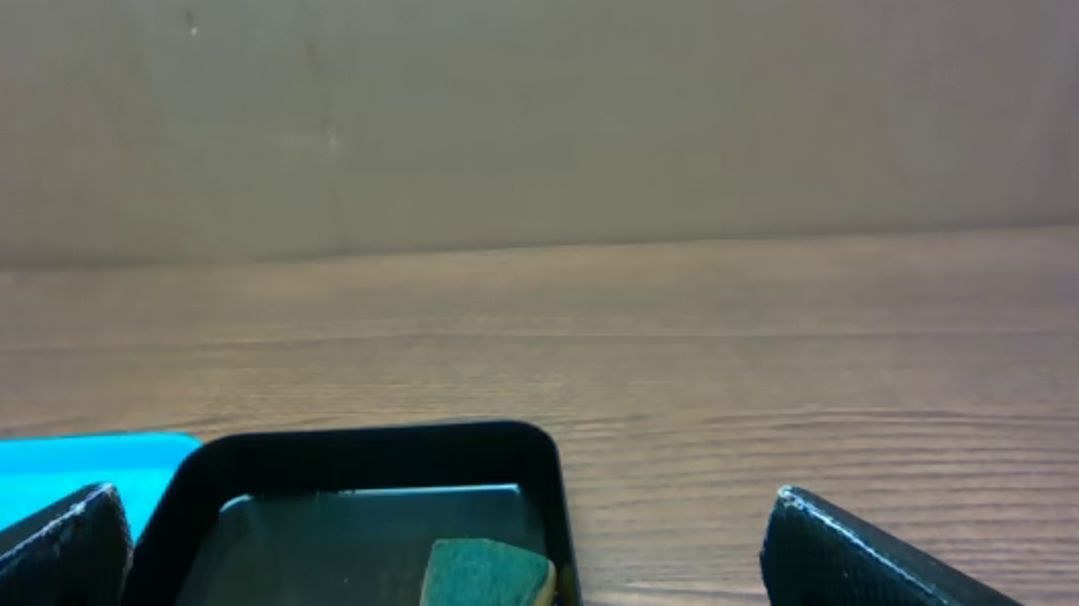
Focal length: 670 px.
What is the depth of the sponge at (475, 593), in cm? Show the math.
Actual span ≈ 5.1 cm
Opposite edges: (422, 593), (551, 593)
Apparent span = 551 - 422 = 129 px
Depth = focal length * actual span / apparent span = 670 * 5.1 / 129 = 26.5 cm
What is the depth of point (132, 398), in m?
0.466
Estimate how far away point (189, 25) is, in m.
0.567
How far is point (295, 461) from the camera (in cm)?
34.6
